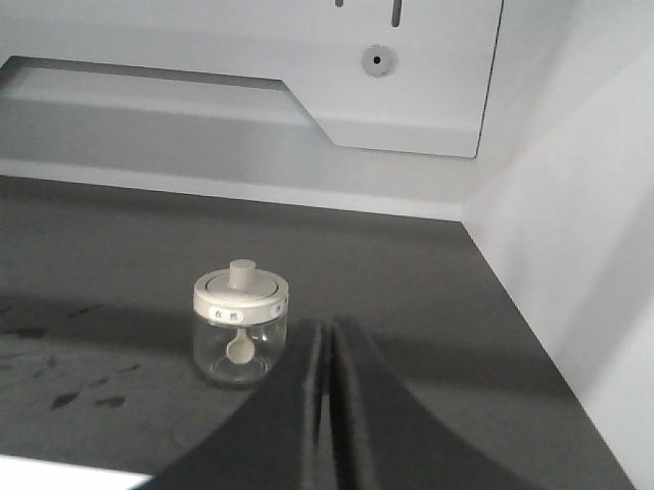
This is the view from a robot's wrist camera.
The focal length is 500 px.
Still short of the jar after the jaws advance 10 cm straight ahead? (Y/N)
Y
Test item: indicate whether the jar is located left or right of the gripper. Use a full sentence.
To reach the jar, the hand has to go left.
